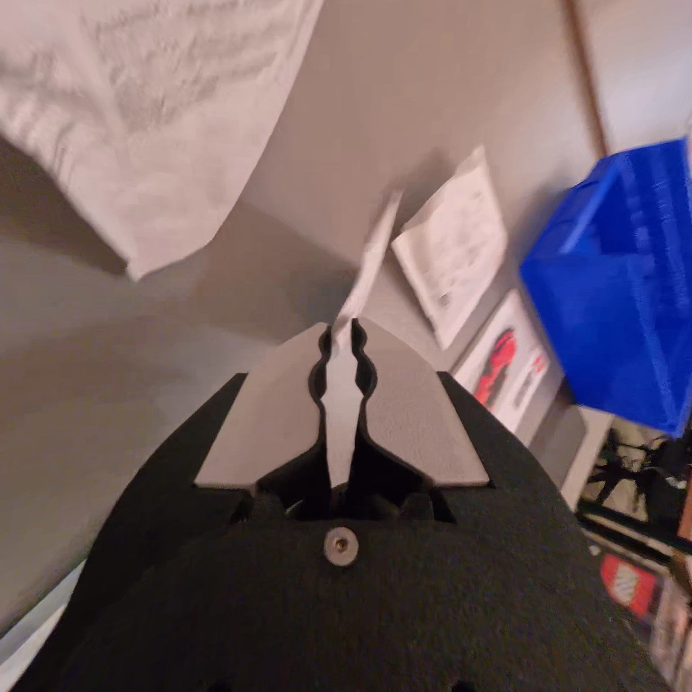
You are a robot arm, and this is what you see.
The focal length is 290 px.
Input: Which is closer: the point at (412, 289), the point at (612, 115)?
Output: The point at (412, 289), by the look of it.
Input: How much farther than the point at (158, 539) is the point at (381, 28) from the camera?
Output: My estimate is 17.1 cm.
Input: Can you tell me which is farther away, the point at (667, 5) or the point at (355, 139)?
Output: My answer is the point at (667, 5).
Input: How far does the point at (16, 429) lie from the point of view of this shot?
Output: Its depth is about 13.4 cm.
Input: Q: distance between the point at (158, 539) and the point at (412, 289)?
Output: That's roughly 24.0 cm.
